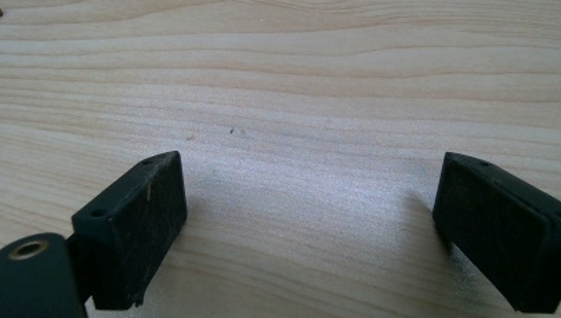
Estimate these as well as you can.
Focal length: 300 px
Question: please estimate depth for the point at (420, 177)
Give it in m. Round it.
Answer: Close to 0.10m.

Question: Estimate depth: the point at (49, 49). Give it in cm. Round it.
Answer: It's about 13cm away.

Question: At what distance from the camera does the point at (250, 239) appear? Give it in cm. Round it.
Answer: I'd say 10cm.

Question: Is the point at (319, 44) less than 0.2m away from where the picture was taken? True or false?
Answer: true

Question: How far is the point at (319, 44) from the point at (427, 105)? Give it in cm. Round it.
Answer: My estimate is 5cm.

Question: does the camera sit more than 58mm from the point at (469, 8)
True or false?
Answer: true

